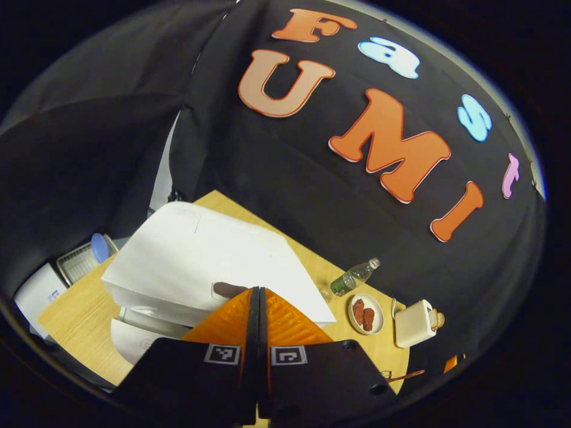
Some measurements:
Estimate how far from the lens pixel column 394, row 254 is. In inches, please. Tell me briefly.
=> I'd estimate 24.5 inches.
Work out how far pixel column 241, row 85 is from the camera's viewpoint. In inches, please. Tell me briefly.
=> It's about 21.6 inches away.
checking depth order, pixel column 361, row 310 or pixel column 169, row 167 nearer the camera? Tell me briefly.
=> Pixel column 361, row 310 is closer to the camera.
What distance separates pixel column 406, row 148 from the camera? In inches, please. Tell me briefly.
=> Depth: 18.8 inches.
